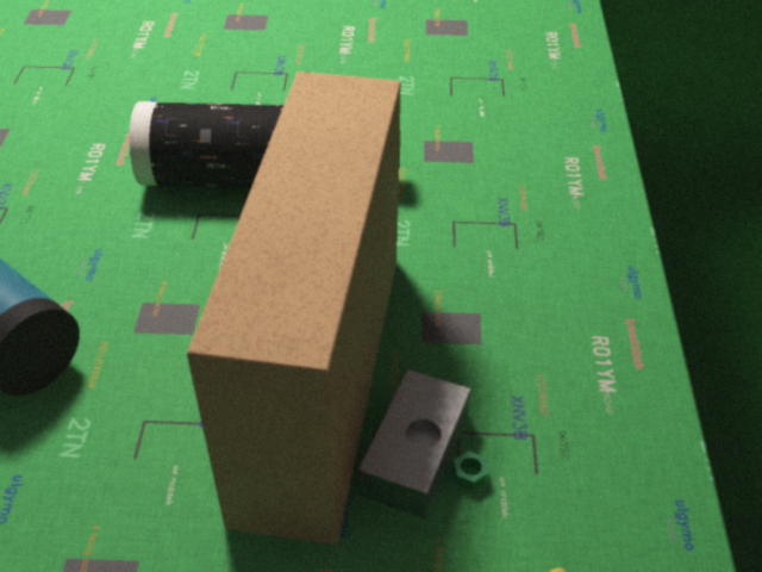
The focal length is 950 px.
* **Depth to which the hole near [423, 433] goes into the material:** 7 mm
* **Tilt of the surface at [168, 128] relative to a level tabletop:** 30°
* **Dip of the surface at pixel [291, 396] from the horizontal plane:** 90°
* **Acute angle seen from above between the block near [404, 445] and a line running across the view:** 68°
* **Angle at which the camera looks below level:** 46°
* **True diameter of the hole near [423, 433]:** 21 mm
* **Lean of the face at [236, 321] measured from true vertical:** 90°
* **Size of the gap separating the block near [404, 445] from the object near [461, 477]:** 4 mm
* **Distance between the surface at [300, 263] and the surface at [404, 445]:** 143 mm
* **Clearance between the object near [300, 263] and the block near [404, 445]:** 7 mm
